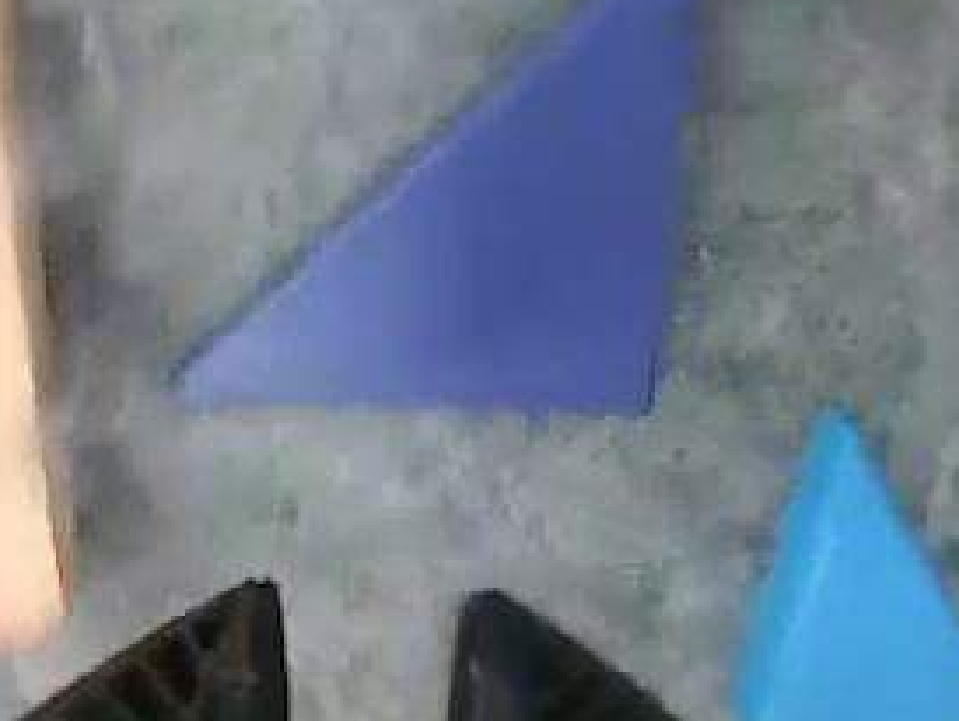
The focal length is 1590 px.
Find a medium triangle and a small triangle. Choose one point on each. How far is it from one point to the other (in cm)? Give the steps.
Medium triangle: at (498, 243), depth ≈ 15.2 cm
Small triangle: at (859, 621), depth ≈ 15.9 cm
Gap in the image plane ≈ 5.2 cm
Depth gap = 15.9 - 15.2 = 0.7 cm
Straight-line distance = sqrt(gap in the image plane^2 + depth gap^2) = sqrt(5.2^2 + 0.7^2) = 5.2 cm
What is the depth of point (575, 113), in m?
0.148
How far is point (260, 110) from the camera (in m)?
0.157
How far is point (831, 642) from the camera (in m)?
0.159
